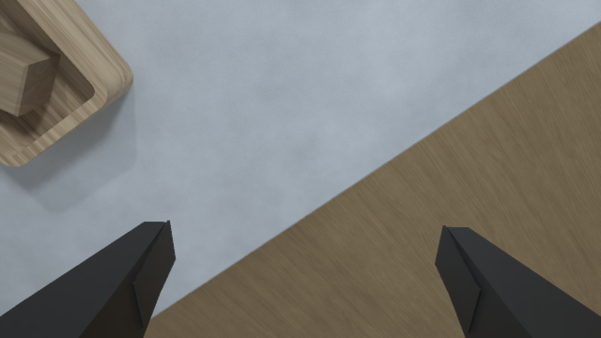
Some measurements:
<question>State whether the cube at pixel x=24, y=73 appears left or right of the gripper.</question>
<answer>left</answer>
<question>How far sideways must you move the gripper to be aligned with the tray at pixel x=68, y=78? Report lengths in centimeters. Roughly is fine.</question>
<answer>left by 14 centimeters</answer>
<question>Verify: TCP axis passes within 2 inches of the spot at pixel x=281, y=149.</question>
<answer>yes</answer>
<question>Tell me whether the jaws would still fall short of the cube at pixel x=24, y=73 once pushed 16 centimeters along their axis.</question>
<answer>no</answer>
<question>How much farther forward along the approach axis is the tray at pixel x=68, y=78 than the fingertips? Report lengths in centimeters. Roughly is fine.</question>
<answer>about 14 centimeters</answer>
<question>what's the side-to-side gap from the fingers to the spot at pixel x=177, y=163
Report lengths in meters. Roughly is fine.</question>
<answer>left by 0.09 meters</answer>
